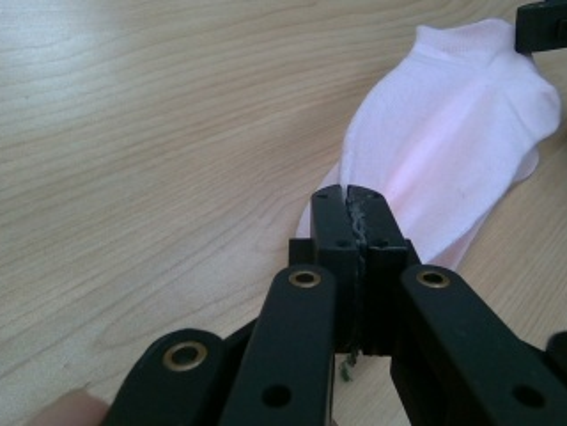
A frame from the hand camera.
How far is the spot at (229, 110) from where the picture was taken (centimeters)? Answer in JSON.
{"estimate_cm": 18}
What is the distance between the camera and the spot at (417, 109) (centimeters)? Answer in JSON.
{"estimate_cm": 18}
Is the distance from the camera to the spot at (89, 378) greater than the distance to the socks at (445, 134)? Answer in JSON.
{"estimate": false}
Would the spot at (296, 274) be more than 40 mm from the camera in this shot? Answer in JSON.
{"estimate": true}
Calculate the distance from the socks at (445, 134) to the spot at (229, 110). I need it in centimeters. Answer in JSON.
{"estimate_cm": 10}
